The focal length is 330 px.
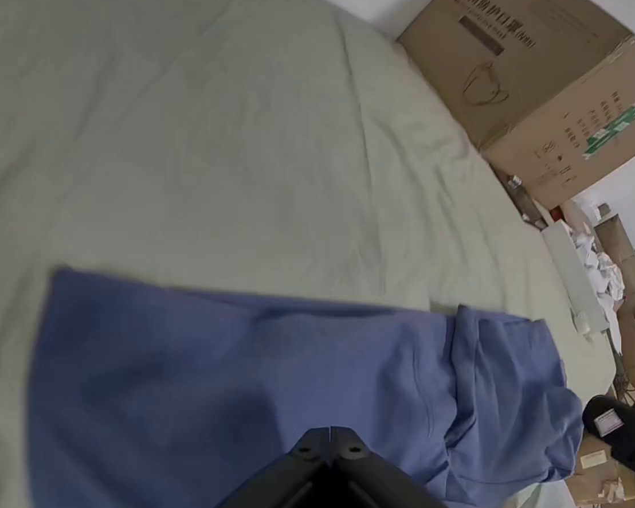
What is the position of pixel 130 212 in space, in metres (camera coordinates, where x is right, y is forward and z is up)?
(-0.105, 0.165, 0.026)

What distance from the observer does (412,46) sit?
0.900 metres

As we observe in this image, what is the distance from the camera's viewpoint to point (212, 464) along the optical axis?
4.56 inches

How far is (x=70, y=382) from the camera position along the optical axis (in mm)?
104

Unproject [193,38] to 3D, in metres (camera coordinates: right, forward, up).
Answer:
(-0.138, 0.302, 0.245)

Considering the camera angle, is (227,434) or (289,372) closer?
(227,434)

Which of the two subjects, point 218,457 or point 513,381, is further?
point 513,381

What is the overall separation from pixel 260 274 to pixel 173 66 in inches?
8.83

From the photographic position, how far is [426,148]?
0.459m

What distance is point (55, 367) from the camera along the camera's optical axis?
103 millimetres

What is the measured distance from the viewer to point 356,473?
0.232 feet

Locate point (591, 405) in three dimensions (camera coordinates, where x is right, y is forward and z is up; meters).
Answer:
(0.225, 0.183, -0.116)

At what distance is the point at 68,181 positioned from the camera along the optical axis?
0.152m

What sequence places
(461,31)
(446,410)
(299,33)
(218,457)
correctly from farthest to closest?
(461,31)
(299,33)
(446,410)
(218,457)

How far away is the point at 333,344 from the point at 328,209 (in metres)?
0.114

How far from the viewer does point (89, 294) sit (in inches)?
5.00

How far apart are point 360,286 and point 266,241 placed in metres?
0.074

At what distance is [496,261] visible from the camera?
400 mm

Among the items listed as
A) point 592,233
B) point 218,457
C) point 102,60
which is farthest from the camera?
point 592,233

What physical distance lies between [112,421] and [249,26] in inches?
19.18

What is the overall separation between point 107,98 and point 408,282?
0.280 metres

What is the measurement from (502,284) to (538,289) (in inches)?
6.10

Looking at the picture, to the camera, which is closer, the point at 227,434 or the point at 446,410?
the point at 227,434
